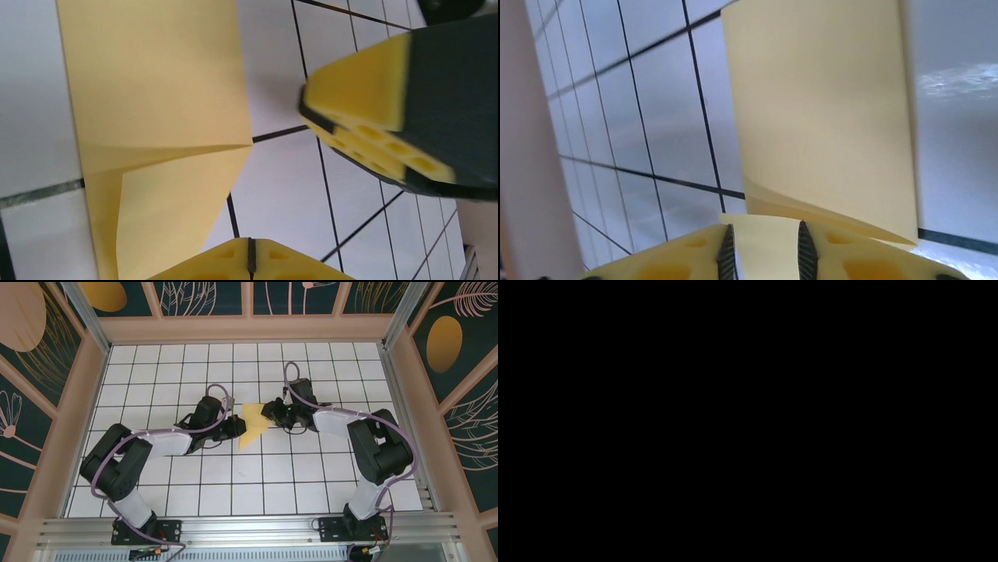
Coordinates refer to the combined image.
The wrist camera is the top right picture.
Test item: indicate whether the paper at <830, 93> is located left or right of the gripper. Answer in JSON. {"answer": "right"}
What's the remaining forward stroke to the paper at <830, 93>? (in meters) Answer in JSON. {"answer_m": 0.057}
